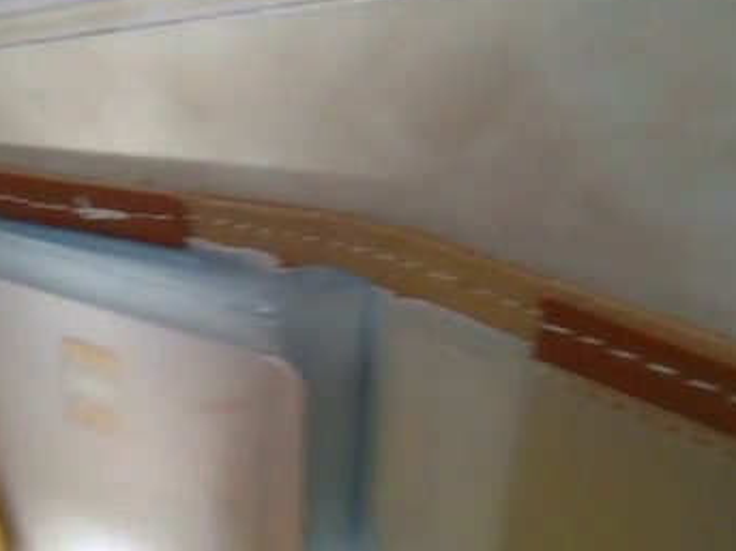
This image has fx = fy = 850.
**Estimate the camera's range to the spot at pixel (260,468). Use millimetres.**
~91 millimetres

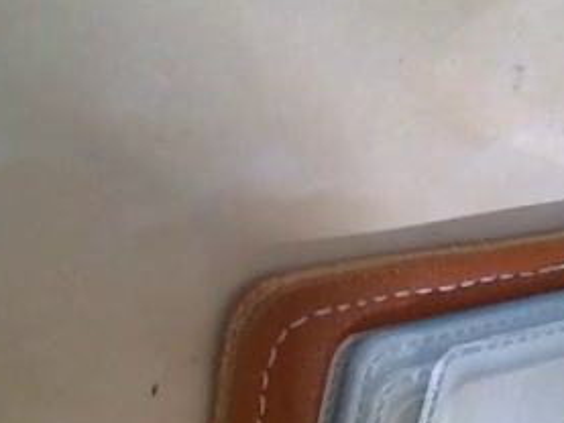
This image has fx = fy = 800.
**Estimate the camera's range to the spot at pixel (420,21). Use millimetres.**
~73 millimetres

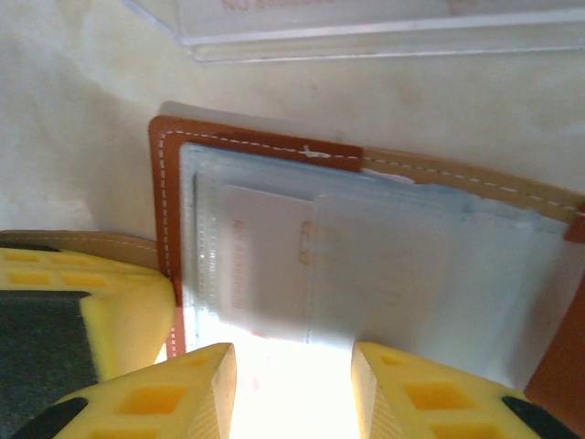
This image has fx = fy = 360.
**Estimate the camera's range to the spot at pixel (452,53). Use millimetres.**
~73 millimetres

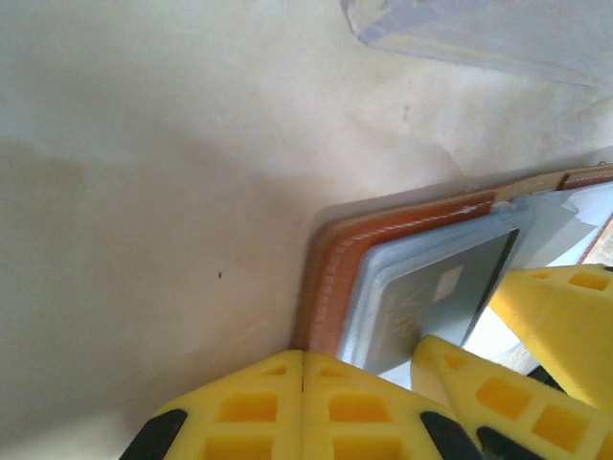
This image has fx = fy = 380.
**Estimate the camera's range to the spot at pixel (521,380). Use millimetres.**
~88 millimetres

